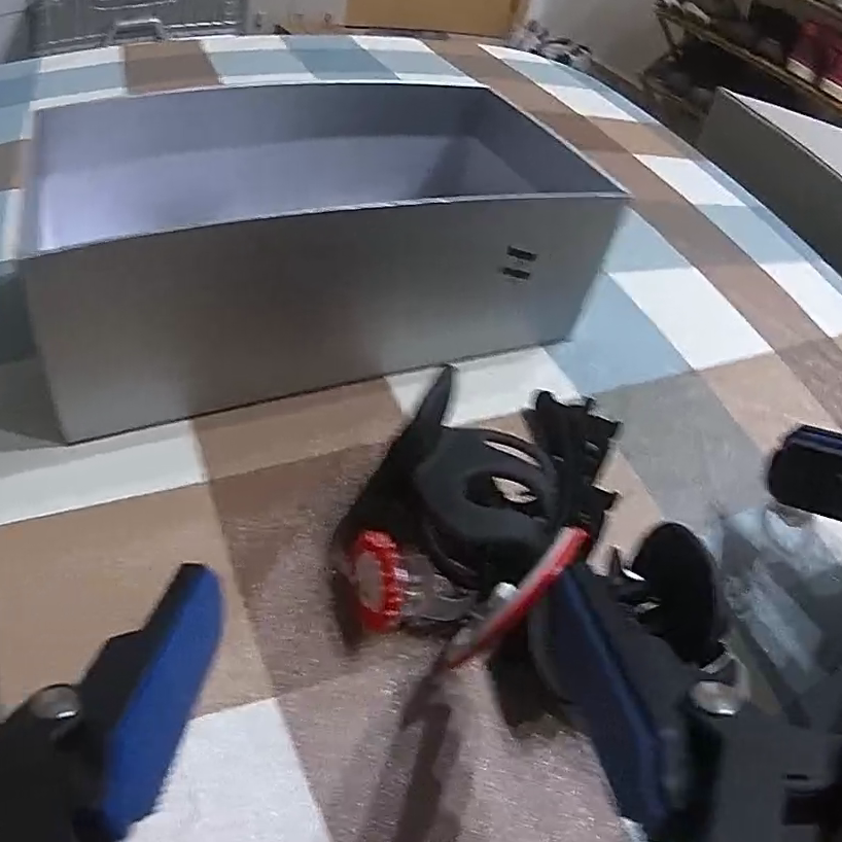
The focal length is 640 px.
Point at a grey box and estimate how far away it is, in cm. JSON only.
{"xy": [221, 247], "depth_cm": 14.1}
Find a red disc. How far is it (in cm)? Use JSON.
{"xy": [376, 577], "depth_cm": 13.7}
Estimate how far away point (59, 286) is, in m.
0.128
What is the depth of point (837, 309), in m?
0.306
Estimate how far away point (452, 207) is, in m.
0.161
